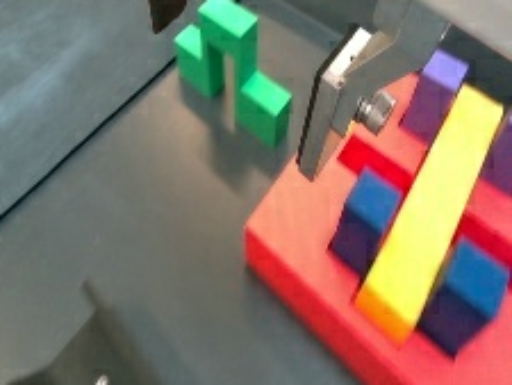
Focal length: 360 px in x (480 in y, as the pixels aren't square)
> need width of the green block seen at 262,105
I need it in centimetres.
6.1
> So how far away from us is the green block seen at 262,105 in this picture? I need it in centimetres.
39.1
